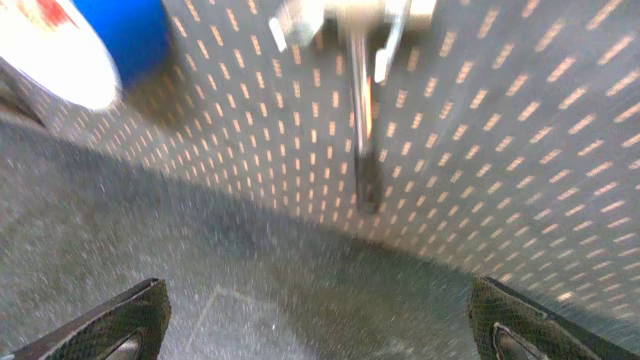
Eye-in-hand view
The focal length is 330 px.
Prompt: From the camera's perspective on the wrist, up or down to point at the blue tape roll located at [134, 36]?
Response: up

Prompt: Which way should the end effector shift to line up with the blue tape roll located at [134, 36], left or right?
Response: left

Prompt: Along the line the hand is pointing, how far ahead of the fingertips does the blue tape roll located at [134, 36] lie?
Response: 4.9 in

